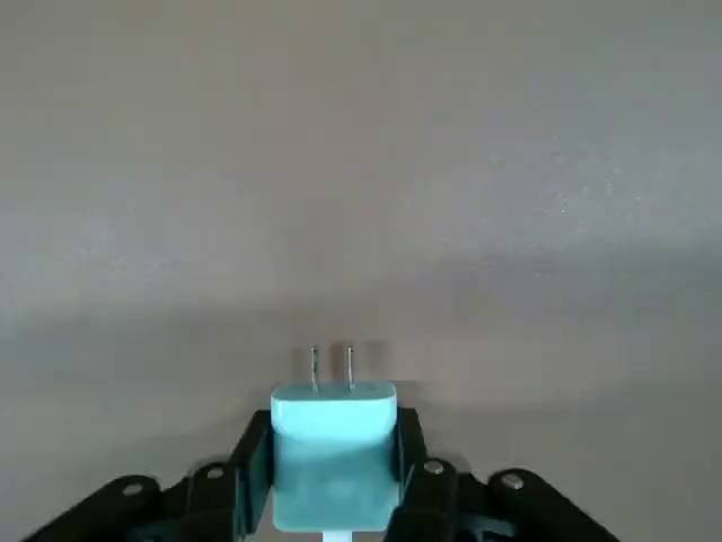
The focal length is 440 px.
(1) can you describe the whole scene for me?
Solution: a black two-fingered gripper at the bottom of the view is gripping a pale, bluish-white charger with its metal prongs pointing away from the camera. behind it is a plain grey-beige surface with soft shadows and a few faint shiny spots. nothing else is sitting on the surface.
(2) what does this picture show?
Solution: a black robotic gripper is holding a pale blue-white plug-in charger over a plain greyish surface.
(3) I want to know how far the spot at pixel x=129, y=444 is from the camera.
Solution: Maybe 16.6 centimetres.
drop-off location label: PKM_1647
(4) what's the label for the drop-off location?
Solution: the drop-off location label is PKM_1647.
(5) Can you see whether the white Apple phone charger at x=333, y=447 or the spot at pixel x=341, y=270 is farther from the camera?
Solution: the spot at pixel x=341, y=270
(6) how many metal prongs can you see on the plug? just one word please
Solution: two
